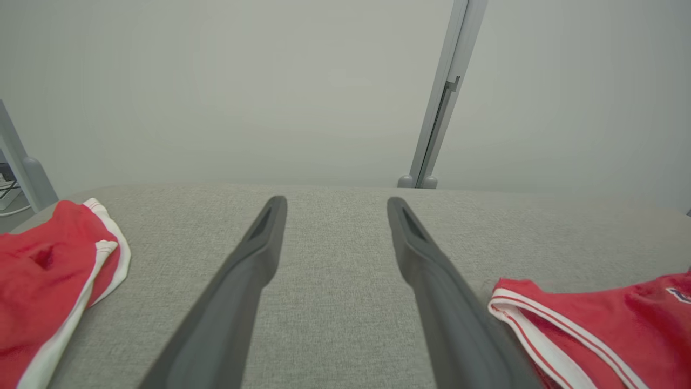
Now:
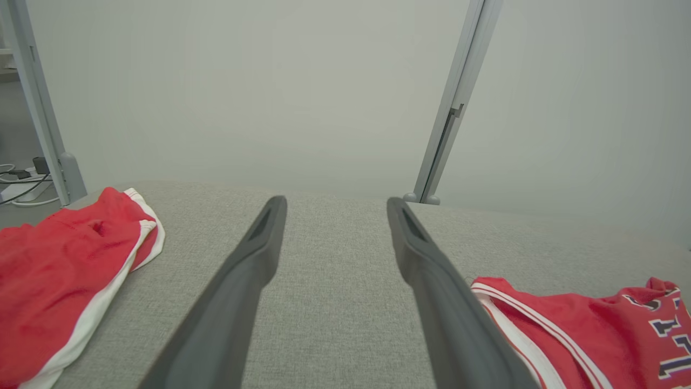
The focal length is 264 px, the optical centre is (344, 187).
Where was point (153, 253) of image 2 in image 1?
[116, 280]
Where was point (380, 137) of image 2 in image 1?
[372, 117]
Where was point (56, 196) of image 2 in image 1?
[27, 204]
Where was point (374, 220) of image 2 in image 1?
[373, 215]
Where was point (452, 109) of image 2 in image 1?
[448, 82]
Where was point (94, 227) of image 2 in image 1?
[37, 257]
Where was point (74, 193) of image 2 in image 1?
[44, 200]
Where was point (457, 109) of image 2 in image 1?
[453, 83]
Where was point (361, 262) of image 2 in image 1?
[363, 270]
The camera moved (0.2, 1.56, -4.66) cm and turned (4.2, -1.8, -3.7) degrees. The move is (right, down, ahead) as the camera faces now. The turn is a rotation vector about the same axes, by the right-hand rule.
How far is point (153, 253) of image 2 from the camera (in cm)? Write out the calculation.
Match in image 1: (116, 280)
Lens distortion: too large to triangulate
Depth by eye ≈ 26.3 cm
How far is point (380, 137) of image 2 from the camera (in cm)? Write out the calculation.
Match in image 1: (372, 117)
Lens distortion: small
Corrected for the turn = (372, 117) rotated by (-4.2, 1.8, 3.7) degrees = (384, 139)
Parallax in x = 384 − 380 = 4 px, too small to triangulate
Depth by eye ≈ 67.9 cm
